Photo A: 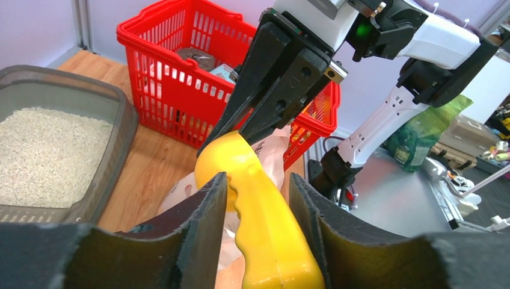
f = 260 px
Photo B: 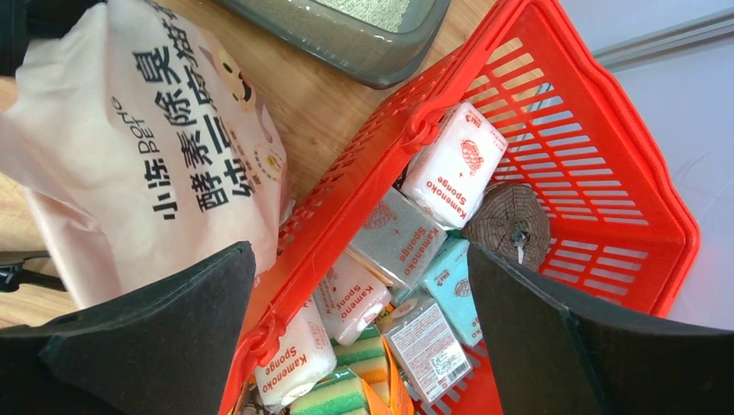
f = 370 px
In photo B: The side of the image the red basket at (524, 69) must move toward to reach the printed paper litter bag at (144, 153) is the left.
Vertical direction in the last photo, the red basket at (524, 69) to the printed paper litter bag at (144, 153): down.
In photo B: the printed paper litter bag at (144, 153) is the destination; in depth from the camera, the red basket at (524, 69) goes closer
